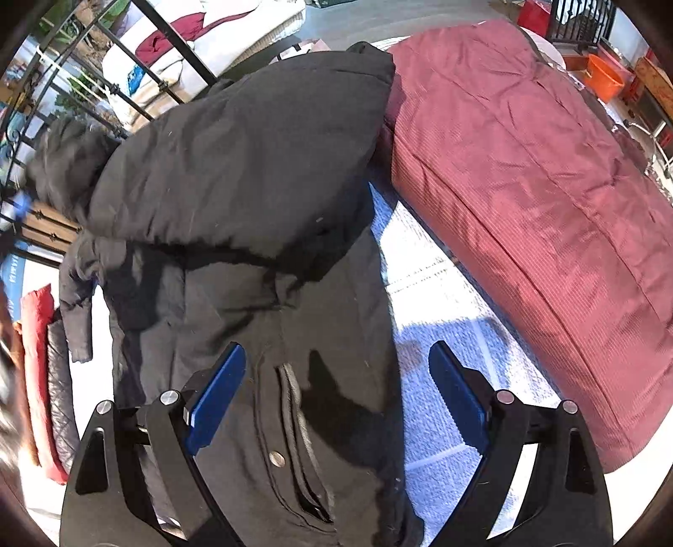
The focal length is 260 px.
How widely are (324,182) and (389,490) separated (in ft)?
0.80

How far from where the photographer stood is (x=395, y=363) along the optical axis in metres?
0.19

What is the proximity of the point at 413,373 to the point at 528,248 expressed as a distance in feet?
0.44

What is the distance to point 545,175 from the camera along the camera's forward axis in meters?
0.14

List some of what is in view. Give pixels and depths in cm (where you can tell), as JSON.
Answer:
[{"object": "large black padded jacket", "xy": [253, 177], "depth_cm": 16.3}, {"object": "maroon quilted duvet", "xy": [526, 189], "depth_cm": 14.0}, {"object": "pocket zipper", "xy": [295, 421], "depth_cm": 17.5}, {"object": "orange tub", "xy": [606, 76]}]

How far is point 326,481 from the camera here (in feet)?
0.51

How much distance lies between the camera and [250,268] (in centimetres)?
20.0

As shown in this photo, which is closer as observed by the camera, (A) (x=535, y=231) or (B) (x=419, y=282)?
(A) (x=535, y=231)

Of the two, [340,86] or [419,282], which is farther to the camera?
[419,282]

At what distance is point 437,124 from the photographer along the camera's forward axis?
0.555ft

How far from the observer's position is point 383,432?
0.17 m

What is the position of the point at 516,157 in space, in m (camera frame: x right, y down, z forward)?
(0.139, -0.087, 0.147)

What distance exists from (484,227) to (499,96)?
0.459 feet

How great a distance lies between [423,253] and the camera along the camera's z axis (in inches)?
8.52

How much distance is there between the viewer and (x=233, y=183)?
163 millimetres

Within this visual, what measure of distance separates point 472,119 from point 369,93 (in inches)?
3.42

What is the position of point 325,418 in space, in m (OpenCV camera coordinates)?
(-0.006, 0.111, 0.173)
